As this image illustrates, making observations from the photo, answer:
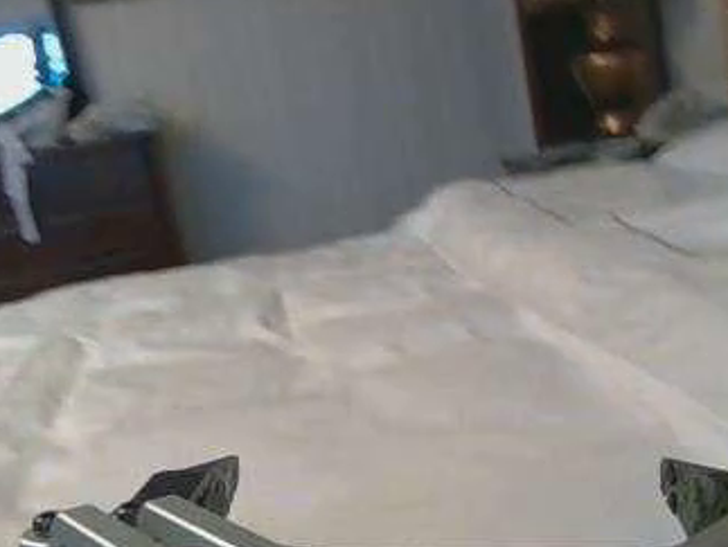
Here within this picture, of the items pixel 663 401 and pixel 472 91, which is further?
pixel 472 91

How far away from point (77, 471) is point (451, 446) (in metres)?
0.355

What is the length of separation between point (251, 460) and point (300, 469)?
0.173ft

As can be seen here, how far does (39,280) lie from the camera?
3.144m

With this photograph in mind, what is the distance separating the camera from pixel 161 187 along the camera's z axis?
10.391 feet

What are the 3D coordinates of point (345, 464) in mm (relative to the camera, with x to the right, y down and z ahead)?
(-14, 157, 724)

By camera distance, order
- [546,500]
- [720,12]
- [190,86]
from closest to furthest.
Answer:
1. [546,500]
2. [720,12]
3. [190,86]

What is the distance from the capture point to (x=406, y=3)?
12.137 ft

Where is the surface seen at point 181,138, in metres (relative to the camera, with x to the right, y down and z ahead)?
(-0.740, -0.550, 3.628)

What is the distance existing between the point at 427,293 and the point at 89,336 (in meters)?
0.534

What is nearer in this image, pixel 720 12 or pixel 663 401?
pixel 663 401

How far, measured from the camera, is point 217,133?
143.75 inches

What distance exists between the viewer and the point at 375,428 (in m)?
0.774

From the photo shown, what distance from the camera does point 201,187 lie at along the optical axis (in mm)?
3676

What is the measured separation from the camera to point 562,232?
43.87 inches

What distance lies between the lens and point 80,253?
3.151 metres

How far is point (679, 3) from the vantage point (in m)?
2.515

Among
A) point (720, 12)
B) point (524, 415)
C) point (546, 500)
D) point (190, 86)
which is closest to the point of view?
point (546, 500)

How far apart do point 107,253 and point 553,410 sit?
8.733 ft

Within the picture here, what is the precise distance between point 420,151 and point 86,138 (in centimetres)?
139.0

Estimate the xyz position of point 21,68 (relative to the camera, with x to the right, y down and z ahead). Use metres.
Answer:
(-1.312, -0.788, 3.440)

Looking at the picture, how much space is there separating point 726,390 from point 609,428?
0.349ft

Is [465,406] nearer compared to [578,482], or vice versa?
[578,482]
